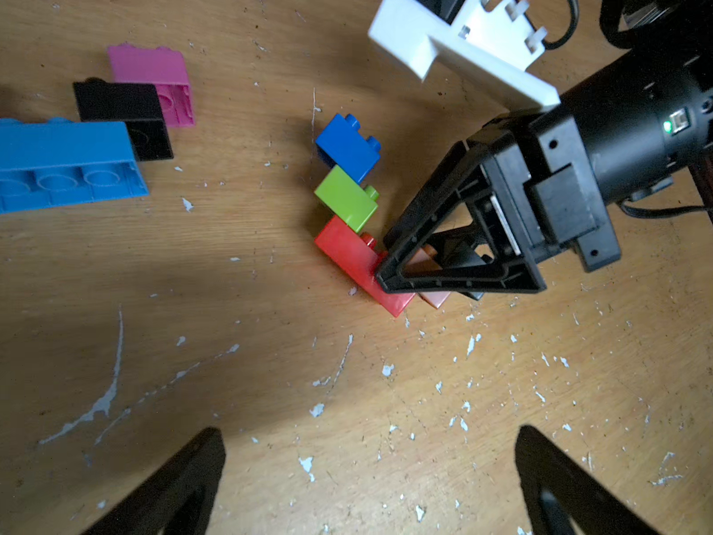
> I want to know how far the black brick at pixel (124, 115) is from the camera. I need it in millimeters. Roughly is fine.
The camera is separated from the black brick at pixel (124, 115) by 142 mm.
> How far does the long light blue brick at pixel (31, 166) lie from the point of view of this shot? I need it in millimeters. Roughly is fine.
The distance between the lens and the long light blue brick at pixel (31, 166) is 123 mm.
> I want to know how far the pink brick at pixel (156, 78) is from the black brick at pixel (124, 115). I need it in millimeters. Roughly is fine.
The distance separating the pink brick at pixel (156, 78) and the black brick at pixel (124, 115) is roughly 26 mm.
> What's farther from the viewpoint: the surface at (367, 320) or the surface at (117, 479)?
Between the surface at (367, 320) and the surface at (117, 479), the more distant from the lens is the surface at (367, 320).
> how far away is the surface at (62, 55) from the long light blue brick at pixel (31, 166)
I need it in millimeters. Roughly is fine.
Straight-line distance, the long light blue brick at pixel (31, 166) to the surface at (62, 55): 87 mm.
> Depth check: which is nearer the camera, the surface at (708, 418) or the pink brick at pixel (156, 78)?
Depth-wise, of the surface at (708, 418) and the pink brick at pixel (156, 78), the nearer is the pink brick at pixel (156, 78).
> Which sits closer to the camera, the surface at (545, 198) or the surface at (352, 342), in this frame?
Looking at the surface at (545, 198) and the surface at (352, 342), what sits nearer the lens is the surface at (545, 198).
